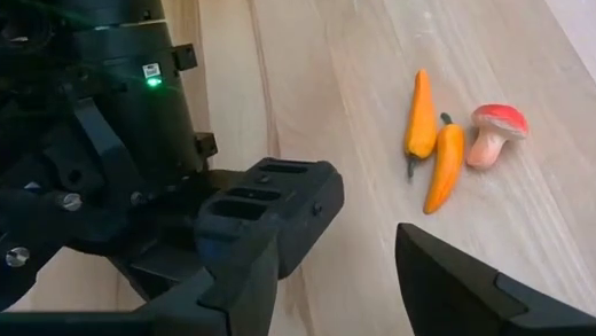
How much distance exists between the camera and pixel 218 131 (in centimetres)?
26.1

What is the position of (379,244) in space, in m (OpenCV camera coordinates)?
(0.045, 0.042, 0.204)

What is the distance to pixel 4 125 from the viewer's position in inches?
4.95

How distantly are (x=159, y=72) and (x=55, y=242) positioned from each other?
0.070 m

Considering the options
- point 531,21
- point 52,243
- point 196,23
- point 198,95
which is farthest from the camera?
point 196,23

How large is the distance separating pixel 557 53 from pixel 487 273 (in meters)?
0.207

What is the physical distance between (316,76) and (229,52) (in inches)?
2.97

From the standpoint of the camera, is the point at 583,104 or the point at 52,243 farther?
the point at 583,104

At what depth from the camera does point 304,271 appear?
0.209m

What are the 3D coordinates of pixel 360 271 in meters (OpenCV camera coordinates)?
(0.034, 0.056, 0.201)

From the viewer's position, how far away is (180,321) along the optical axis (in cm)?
4.1

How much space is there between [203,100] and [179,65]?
0.398 feet

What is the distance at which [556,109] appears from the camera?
206mm

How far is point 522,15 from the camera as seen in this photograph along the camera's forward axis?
23.3 centimetres

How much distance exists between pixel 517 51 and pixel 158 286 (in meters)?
0.236

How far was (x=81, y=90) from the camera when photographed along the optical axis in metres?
0.127

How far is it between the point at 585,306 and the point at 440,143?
4.04 inches

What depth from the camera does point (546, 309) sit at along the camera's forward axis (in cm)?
5.9

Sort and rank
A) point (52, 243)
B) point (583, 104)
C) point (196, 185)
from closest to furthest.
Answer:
point (52, 243), point (196, 185), point (583, 104)

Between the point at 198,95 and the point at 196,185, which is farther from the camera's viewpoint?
the point at 198,95

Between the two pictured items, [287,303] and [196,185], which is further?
[287,303]

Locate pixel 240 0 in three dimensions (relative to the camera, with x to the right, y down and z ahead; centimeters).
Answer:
(-4.7, -13.6, 30.4)

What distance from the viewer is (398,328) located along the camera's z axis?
7.33 inches
